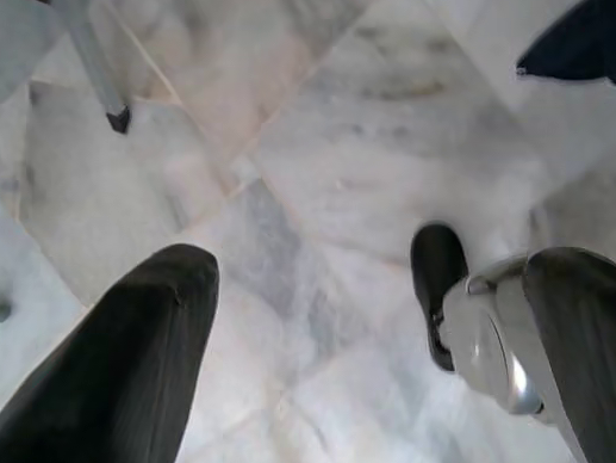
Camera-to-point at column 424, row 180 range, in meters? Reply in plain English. I'd say 0.633 m.
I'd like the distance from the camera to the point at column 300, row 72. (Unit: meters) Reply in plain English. About 0.658 m from the camera.
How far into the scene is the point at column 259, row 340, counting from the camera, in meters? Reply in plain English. 0.692 m or so.
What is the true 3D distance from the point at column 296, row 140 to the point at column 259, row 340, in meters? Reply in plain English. It comes to 0.285 m.
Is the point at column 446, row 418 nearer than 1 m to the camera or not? yes
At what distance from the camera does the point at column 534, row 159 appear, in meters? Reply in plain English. Roughly 0.604 m from the viewpoint.
